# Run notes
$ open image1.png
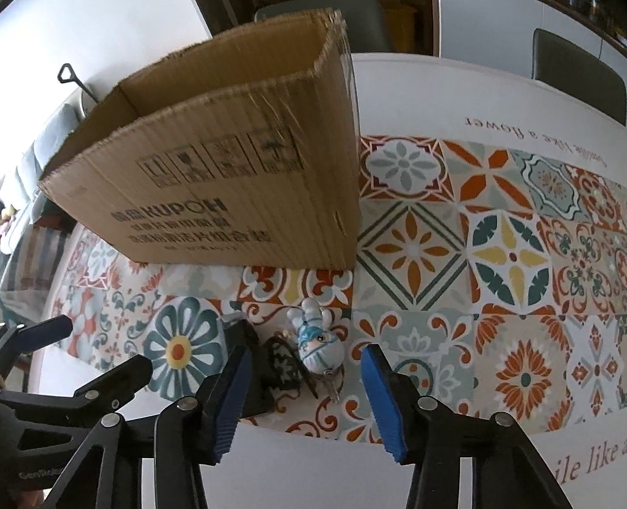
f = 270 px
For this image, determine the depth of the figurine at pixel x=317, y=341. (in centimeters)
Close to 15.2 cm.
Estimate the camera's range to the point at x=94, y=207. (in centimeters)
Roughly 15.5 cm from the viewpoint.
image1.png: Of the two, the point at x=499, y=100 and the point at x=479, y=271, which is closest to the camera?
The point at x=479, y=271, I think.
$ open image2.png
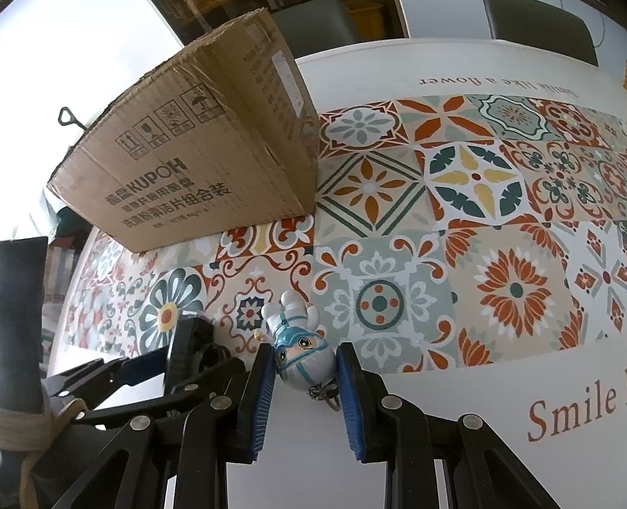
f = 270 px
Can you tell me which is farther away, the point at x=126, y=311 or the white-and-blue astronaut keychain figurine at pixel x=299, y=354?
The point at x=126, y=311, it's more distant.
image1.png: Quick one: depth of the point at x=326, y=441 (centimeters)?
14.7 cm or so.
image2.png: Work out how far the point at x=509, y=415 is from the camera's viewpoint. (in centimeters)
It's roughly 10.1 cm from the lens.
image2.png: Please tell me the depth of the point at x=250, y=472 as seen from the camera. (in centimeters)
The point at x=250, y=472 sits about 12.8 cm away.
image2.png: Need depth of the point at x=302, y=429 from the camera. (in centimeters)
Roughly 13.7 cm from the viewpoint.
